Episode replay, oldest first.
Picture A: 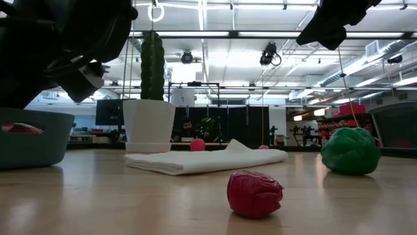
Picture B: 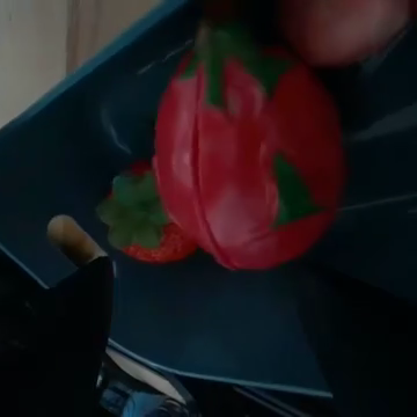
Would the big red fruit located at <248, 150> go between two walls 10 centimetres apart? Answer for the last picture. Yes.
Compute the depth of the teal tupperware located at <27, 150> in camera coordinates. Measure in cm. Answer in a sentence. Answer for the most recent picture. I'd estimate 12.1 centimetres.
